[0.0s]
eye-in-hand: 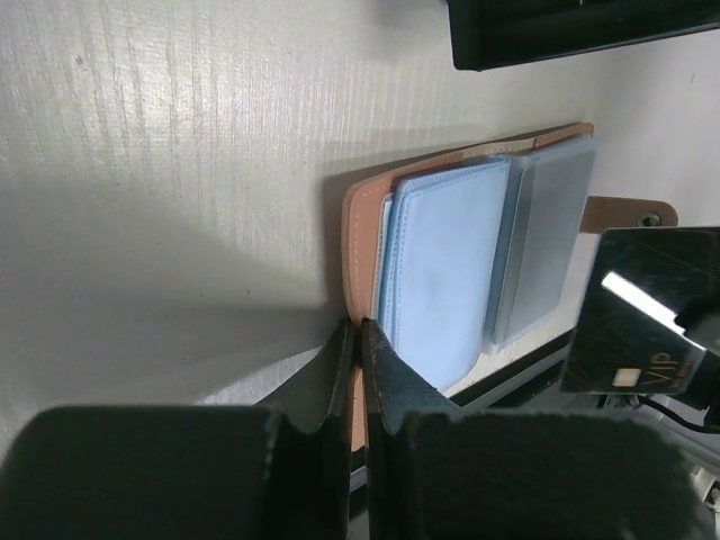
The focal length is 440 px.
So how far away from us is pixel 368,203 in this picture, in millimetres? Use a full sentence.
Seen from the camera, pixel 368,203 lies at a depth of 127 millimetres.

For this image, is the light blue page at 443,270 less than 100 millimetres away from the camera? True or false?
False

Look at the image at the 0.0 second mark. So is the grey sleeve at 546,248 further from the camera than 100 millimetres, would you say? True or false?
True

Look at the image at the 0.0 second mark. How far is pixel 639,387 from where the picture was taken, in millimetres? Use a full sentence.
Pixel 639,387 is at a depth of 194 millimetres.

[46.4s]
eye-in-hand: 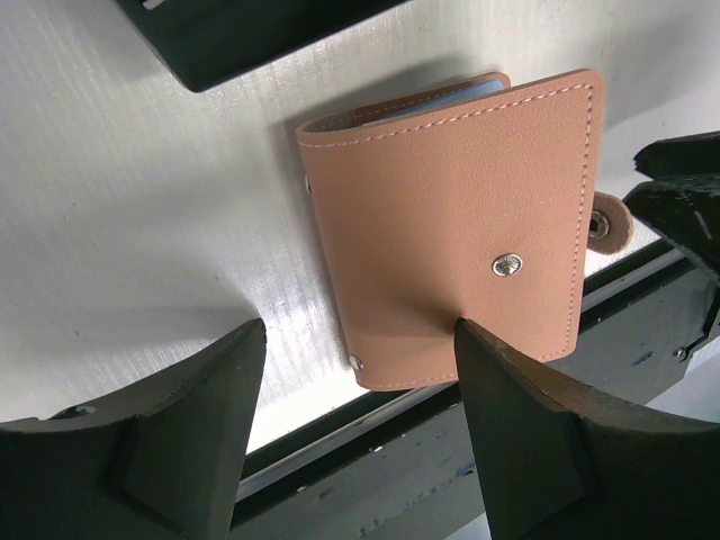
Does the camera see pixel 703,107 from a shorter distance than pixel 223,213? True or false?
False

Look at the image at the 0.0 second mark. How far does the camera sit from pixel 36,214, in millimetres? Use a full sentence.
Measured from the camera, pixel 36,214 is 82 millimetres away.

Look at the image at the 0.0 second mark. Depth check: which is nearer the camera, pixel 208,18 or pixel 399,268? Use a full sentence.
Out of pixel 208,18 and pixel 399,268, closest to the camera is pixel 208,18.

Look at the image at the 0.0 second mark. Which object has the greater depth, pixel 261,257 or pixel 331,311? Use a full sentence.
Of pixel 261,257 and pixel 331,311, the camera is farther from pixel 331,311.

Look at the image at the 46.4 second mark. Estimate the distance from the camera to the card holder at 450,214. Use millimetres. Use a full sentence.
The estimated depth of the card holder at 450,214 from the camera is 125 millimetres.

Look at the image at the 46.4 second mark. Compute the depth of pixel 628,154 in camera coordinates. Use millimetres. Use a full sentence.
Looking through the camera, pixel 628,154 is about 201 millimetres away.

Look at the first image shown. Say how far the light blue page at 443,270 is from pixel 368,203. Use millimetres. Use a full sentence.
The actual distance between the light blue page at 443,270 and pixel 368,203 is close to 45 millimetres.

